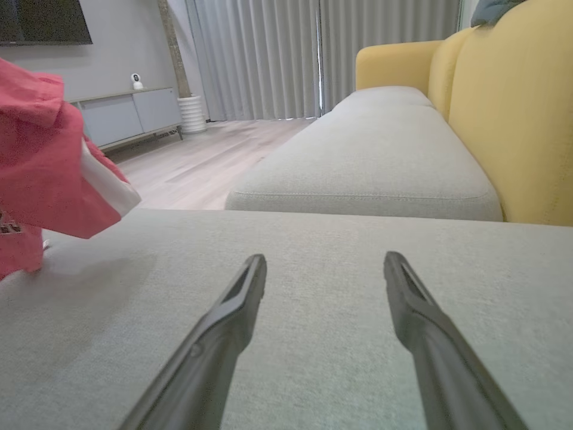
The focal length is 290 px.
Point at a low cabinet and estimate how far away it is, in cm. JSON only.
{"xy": [129, 114], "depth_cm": 232.6}
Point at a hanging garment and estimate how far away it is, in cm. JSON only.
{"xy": [22, 156], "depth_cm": 22.3}
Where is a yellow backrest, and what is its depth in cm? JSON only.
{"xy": [570, 114], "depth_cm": 38.4}
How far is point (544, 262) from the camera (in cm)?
26.1
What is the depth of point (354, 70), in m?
3.261
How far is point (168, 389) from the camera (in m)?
0.060
